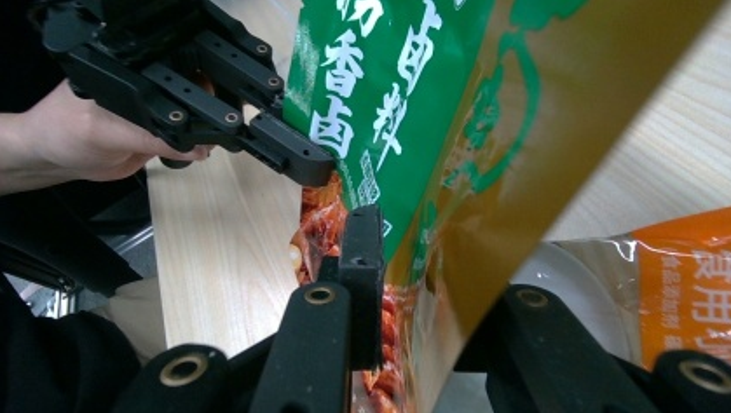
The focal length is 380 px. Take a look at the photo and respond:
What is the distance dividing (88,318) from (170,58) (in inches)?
12.58

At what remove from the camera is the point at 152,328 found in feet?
1.211

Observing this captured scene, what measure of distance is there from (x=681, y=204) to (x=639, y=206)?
18 mm

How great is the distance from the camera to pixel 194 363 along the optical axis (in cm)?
6.0

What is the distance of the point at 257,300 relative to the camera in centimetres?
24.4

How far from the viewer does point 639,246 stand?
5.57 inches

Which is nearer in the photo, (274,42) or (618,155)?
(618,155)

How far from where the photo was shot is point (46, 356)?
302 mm

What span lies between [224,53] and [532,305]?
18.4 cm

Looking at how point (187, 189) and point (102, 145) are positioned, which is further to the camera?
point (187, 189)

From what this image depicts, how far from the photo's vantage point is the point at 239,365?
0.215 feet

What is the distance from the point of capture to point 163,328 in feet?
1.201

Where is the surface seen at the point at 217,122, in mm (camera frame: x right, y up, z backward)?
(-65, 37, -167)

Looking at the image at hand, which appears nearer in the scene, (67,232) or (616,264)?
(616,264)

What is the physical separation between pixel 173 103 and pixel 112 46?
39mm

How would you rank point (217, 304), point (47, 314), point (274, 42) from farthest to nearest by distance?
point (47, 314) → point (274, 42) → point (217, 304)

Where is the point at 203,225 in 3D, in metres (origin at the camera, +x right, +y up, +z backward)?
(-0.128, -0.015, -0.298)

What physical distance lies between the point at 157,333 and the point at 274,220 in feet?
0.656

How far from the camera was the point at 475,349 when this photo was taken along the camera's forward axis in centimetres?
7.7

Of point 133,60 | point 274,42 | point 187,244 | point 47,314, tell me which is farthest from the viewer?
point 47,314

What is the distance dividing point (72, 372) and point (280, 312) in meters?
0.209

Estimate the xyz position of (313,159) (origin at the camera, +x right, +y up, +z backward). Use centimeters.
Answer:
(-2.3, 2.1, -16.8)

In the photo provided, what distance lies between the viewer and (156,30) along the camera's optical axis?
0.601ft
